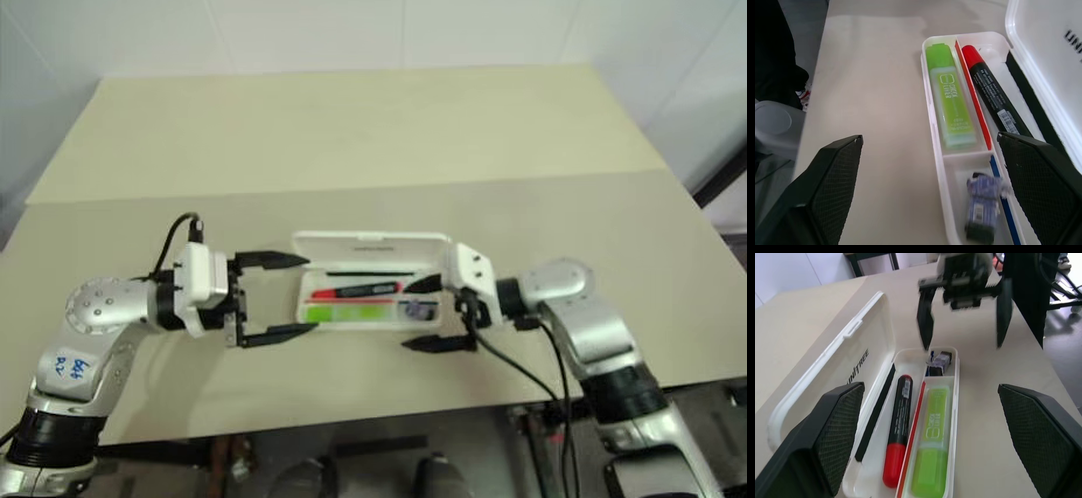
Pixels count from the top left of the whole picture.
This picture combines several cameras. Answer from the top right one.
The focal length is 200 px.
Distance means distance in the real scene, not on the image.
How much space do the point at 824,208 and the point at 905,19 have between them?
27.4cm

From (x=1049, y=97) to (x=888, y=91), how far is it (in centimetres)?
15.0

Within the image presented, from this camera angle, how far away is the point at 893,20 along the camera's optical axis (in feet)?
0.903

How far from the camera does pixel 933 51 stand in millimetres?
212

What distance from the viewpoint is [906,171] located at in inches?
6.43

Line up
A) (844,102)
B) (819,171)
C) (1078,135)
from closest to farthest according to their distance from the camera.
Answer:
(819,171)
(1078,135)
(844,102)

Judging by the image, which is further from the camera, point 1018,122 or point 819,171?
point 1018,122

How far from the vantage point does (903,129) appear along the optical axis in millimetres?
187

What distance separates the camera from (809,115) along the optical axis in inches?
7.66

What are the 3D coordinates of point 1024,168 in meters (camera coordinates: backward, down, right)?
(-0.079, 0.019, 0.044)

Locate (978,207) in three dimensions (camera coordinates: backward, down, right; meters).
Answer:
(-0.130, 0.055, 0.041)

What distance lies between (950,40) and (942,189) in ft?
0.524

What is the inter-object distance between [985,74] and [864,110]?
12.1 centimetres

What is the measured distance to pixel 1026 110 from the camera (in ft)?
0.610

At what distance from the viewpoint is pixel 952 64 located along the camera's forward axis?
0.201m

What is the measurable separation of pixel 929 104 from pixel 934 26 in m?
0.130

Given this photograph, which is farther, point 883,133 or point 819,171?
point 883,133

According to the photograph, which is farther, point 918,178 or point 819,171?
point 918,178

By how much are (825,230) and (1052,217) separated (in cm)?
7.2

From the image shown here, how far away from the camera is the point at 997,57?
228 millimetres

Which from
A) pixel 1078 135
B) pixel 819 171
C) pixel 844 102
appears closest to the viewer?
pixel 819 171

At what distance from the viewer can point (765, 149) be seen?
1.115 feet

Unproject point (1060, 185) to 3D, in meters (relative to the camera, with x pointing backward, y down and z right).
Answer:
(-0.061, 0.019, 0.045)
